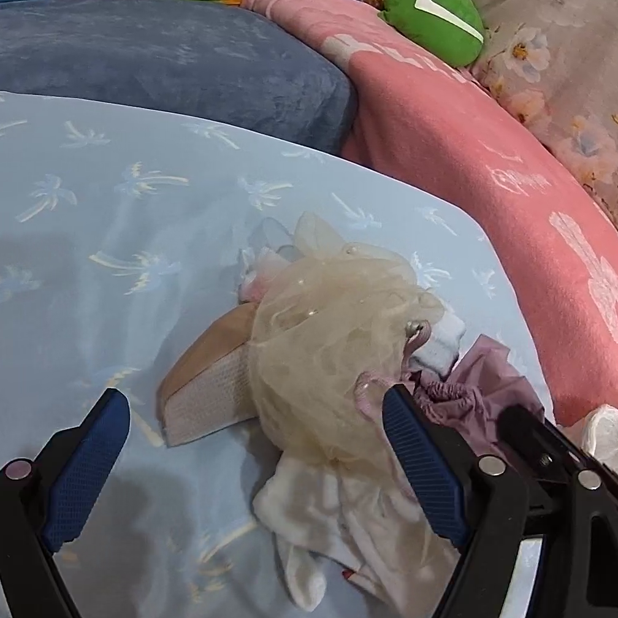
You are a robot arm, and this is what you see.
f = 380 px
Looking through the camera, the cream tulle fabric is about fourteen centimetres away.
